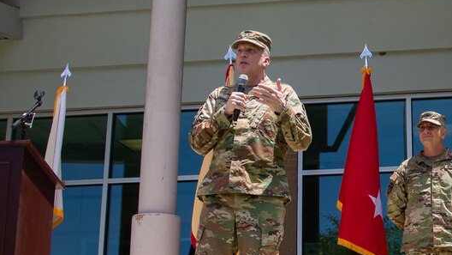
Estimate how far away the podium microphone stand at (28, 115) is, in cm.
502.7
